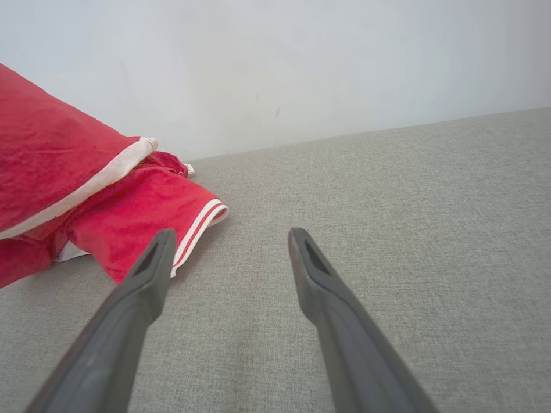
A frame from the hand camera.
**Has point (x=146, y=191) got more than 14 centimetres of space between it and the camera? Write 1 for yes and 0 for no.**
1

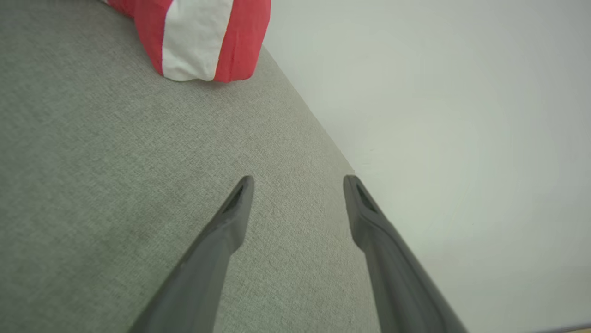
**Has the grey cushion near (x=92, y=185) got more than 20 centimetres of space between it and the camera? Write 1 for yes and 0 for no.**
0

